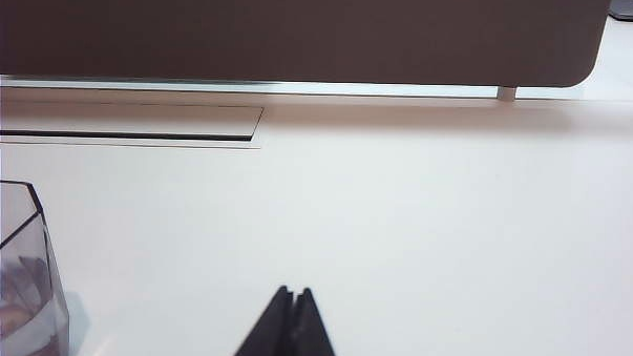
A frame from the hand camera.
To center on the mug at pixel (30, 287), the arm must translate left.
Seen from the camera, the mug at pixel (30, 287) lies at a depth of 0.232 m.
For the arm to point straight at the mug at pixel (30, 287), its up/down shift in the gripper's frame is 0.108 m down.
